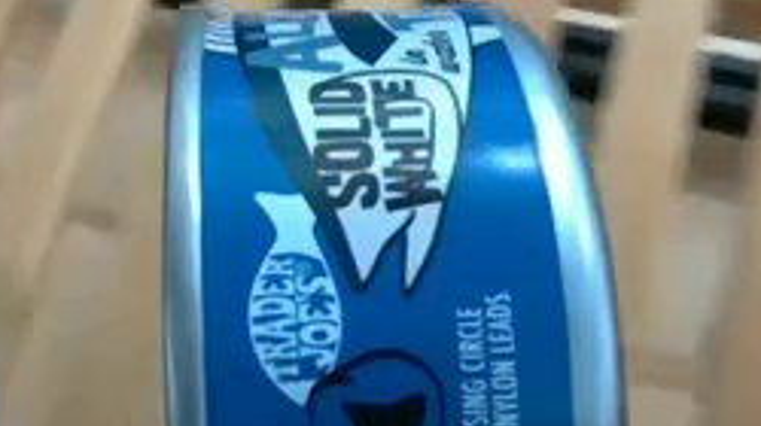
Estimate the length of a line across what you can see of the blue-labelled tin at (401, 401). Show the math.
Actual span ≈ 3.4 cm
Endpoints: (168, 411), (622, 392)
Apparent span = √((622 − 168)² + (411 − 392)²) = 454 px
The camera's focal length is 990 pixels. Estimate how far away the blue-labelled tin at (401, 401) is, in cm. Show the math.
Distance from the camera = focal length × actual span / apparent span = 990 × 3.4 / 454 = 7.4 cm
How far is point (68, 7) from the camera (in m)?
0.208
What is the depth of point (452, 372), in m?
0.073
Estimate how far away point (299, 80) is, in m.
0.083
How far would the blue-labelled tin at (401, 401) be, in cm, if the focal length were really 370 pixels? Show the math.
Distance from the camera = focal length × actual span / apparent span = 370 × 3.4 / 454 = 2.8 cm
